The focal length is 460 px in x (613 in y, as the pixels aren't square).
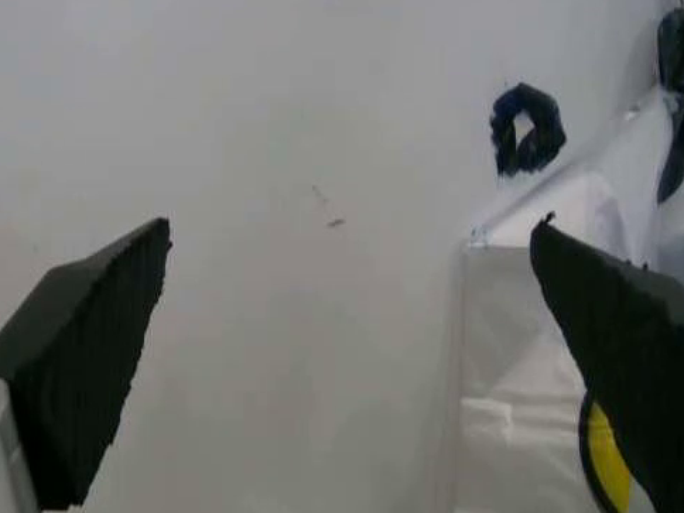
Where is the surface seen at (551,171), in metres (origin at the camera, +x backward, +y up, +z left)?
(-0.365, 0.050, -0.165)

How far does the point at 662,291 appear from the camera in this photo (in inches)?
3.58

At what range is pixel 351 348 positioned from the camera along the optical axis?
348 millimetres

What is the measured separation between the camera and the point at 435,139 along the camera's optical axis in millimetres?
340

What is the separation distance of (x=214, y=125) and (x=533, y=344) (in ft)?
0.831

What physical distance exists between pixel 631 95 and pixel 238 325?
0.335 metres

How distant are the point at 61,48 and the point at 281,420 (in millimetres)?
245

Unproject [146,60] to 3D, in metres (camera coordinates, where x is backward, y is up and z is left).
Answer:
(-0.288, 0.097, 0.128)

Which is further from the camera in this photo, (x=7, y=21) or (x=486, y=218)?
(x=486, y=218)

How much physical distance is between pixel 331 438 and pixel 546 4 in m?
0.294

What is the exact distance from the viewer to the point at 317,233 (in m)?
0.330

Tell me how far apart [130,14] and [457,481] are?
13.29 inches

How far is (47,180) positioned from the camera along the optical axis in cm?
28.5

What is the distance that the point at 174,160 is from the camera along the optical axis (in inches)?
11.85

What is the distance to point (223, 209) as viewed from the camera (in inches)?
12.32

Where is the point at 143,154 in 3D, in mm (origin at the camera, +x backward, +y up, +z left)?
(-296, 51, 133)

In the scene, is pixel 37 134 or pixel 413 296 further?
pixel 413 296

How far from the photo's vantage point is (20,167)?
0.280 meters

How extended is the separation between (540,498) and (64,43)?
1.267 ft

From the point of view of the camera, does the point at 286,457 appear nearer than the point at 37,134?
No

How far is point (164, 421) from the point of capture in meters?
0.325
